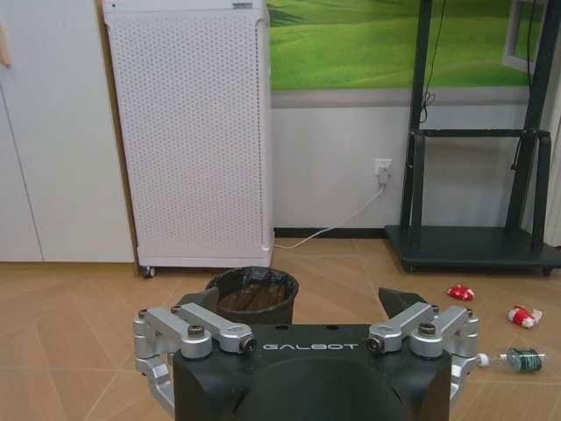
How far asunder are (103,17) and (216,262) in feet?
3.263

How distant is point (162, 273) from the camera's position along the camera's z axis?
153.6 centimetres

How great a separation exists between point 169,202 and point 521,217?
66.09 inches

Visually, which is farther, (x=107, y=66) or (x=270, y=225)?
(x=270, y=225)

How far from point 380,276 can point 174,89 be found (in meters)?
1.118

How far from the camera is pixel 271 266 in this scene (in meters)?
1.599

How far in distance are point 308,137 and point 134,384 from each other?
1309 millimetres

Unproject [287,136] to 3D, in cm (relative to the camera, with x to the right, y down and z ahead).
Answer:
(3.3, -40.2, 176.8)

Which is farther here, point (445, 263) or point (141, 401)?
point (445, 263)

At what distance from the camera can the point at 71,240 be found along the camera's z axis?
57.25 inches

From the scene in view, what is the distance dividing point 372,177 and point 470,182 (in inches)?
19.86

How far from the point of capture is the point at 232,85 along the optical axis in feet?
4.064

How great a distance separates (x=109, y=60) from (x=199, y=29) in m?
0.358

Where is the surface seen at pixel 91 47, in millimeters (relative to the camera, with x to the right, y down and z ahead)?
(-674, -595, 1218)

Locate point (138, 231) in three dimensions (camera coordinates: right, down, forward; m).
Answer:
(-0.594, 0.070, 1.439)

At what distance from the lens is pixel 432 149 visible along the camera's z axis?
68.78 inches

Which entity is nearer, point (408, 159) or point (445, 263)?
point (445, 263)

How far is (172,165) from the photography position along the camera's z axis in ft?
4.402

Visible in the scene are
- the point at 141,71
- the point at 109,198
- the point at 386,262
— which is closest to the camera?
the point at 141,71

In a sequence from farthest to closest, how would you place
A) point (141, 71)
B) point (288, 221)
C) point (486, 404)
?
point (288, 221)
point (141, 71)
point (486, 404)

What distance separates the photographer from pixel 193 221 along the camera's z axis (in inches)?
55.46

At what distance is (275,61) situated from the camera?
5.425ft

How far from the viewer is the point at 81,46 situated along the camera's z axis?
4.001 feet
